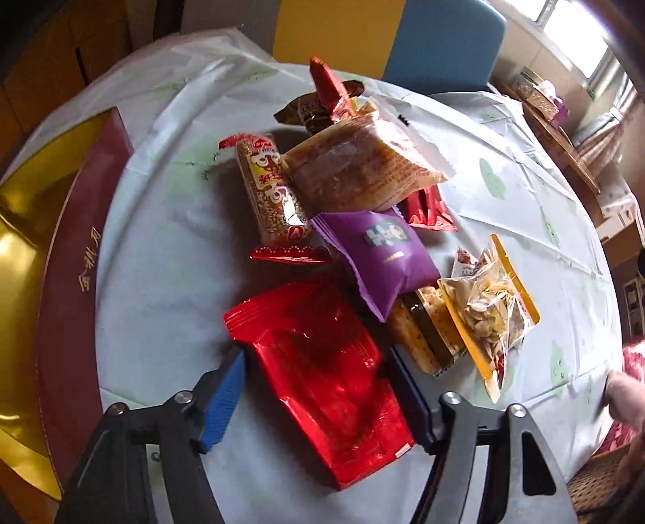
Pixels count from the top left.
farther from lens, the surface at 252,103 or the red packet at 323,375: the surface at 252,103
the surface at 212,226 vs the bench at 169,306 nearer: the bench at 169,306
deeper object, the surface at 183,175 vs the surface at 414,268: the surface at 183,175
